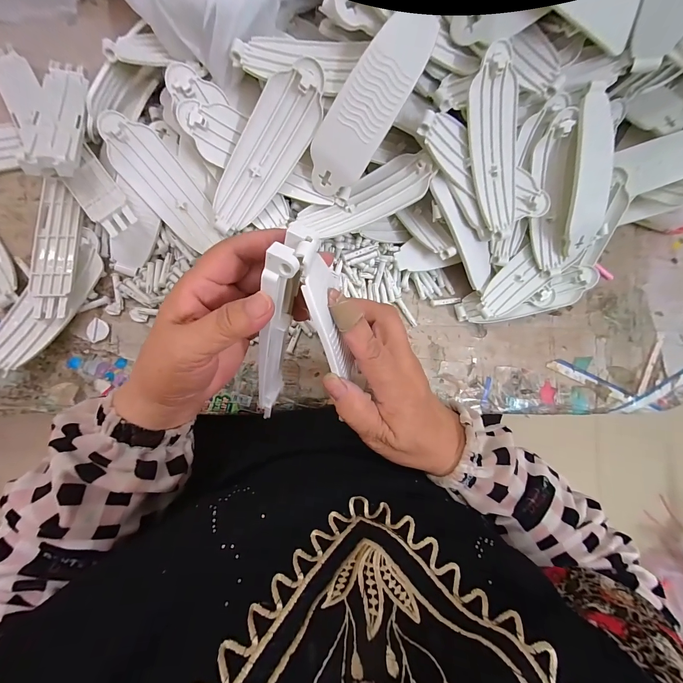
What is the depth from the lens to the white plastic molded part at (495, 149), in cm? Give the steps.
Opposite edges: (495, 42), (495, 235)
Actual span parallel to the image plane ≈ 18.8 cm
Apparent span = 235 - 42 = 193 px
Focal length ≈ 310 px
Distance from the camera = focal length · actual span / apparent span = 310 · 18.8 / 193 = 30.2 cm
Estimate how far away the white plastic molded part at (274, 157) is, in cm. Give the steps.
Opposite edges: (314, 59), (227, 234)
Actual span parallel to the image plane ≈ 18.0 cm
Apparent span = √((314 - 227)² + (234 - 59)²) = 195 px
Distance from the camera = focal length · actual span / apparent span = 310 · 18.0 / 195 = 28.6 cm
